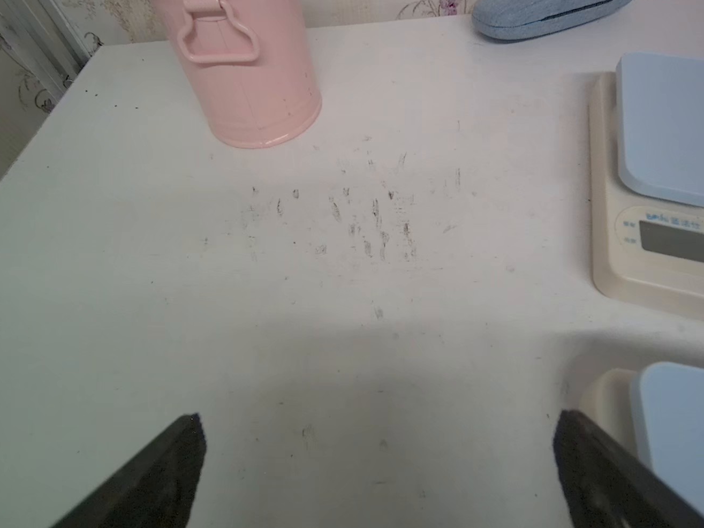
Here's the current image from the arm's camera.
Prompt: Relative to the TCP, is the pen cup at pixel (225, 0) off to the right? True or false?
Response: False.

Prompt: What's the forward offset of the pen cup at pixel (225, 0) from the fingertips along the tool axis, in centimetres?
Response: 16.2 cm.

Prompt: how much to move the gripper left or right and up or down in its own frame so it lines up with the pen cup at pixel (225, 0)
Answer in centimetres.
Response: Left 8.4 cm and up 10.2 cm.

